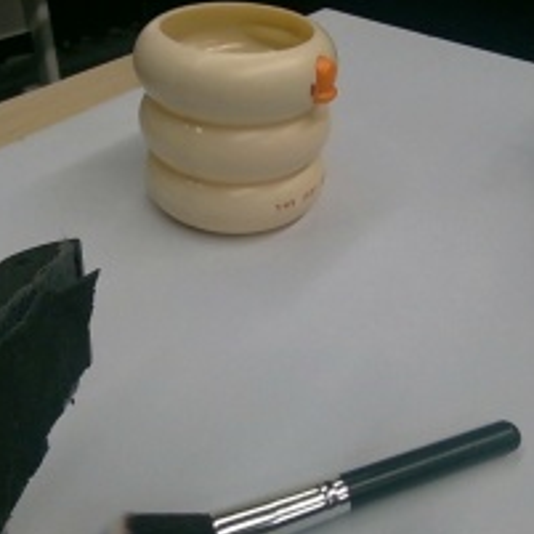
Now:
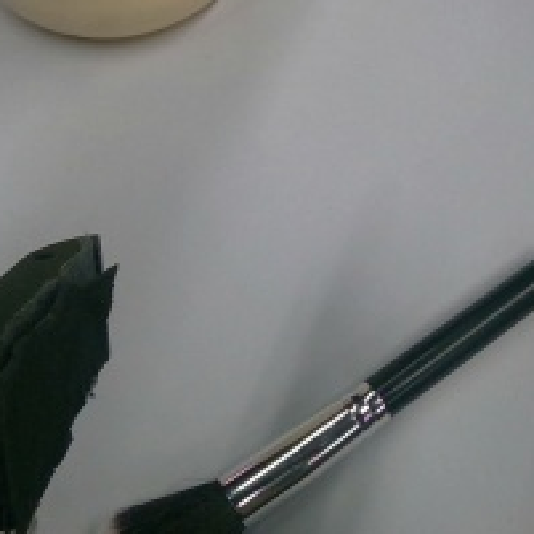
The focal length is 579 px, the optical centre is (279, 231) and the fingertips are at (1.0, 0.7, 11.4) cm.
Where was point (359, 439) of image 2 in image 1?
[324, 515]
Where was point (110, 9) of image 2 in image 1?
[220, 212]
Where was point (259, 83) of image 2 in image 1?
[307, 276]
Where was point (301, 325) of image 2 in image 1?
[297, 429]
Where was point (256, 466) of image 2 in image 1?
[236, 510]
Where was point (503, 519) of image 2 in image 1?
out of view
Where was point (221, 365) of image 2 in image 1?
[229, 441]
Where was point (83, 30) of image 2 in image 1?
[199, 223]
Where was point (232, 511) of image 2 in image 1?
out of view
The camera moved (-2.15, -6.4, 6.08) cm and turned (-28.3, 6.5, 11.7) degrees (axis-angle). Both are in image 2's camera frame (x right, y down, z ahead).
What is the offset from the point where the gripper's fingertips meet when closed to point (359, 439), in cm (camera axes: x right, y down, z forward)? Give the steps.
In image 1: (324, 515)
Lens distortion: small
Corrected for the turn = (324, 515) rotated by (28.3, -6.5, -11.7) degrees = (279, 203)
Parallax in y = 203 − 439 = -236 px
Pixels from centre = 203 − 231 = -28 px
Depth = (focal length × move down − pixels from centre × move ahead) / parallax = (579 × (-6.4) − (-28) × 6.08) / (-236) = (-3705.6 − (-170.24)) / (-236) = -3535.36 / (-236) = 15.0 cm
Right of the camera = (x − centre x) × depth / focal length = (359 − 279) × 15.0 / 579 = 2.1 cm
Down from the camera = (y − centre y) × depth / focal length = (439 − 231) × 15.0 / 579 = 5.4 cm
Offset = (right, down, depth) − fingertips = (2.1, 5.4, 15.0) − (1.0, 0.7, 11.4) = (1.1, 4.7, 3.6) cm
Is that point where the fingertips would close? no
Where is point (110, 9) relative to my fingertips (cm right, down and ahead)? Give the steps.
In image 1: (220, 212)
Lens distortion: small
Corrected for the turn = (220, 212) rotated by (28.3, -6.5, -11.7) degrees = (101, -84)
Parallax in y = -84 − 9 = -93 px
Pixels from centre = -84 − 231 = -315 px
Depth = (focal length × move down − pixels from centre × move ahead) / parallax = (579 × (-6.4) − (-315) × 6.08) / (-93) = (-3705.6 − (-1915.2)) / (-93) = -1790.4 / (-93) = 19.3 cm
Right of the camera = (x − centre x) × depth / focal length = (110 − 279) × 19.3 / 579 = -5.6 cm
Down from the camera = (y − centre y) × depth / focal length = (9 − 231) × 19.3 / 579 = -7.4 cm
Offset = (right, down, depth) − fingertips = (-5.6, -7.4, 19.3) − (1.0, 0.7, 11.4) = (-6.6, -8.1, 7.9) cm
Is that point where the fingertips would close? no
